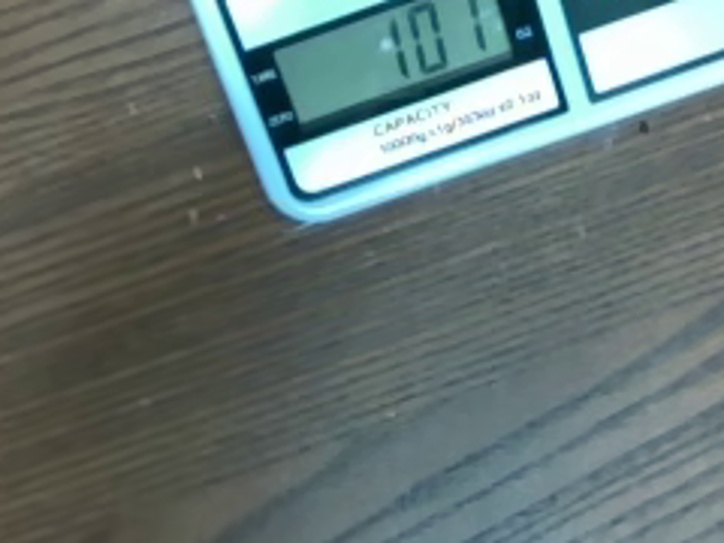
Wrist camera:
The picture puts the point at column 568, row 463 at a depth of 0.268 metres.
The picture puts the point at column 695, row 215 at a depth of 0.251 metres.
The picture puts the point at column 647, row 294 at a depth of 0.256 metres.
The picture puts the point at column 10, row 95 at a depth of 0.243 metres.
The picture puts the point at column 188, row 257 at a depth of 0.254 metres.
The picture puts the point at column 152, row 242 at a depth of 0.253 metres.
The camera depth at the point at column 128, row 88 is 0.242 metres.
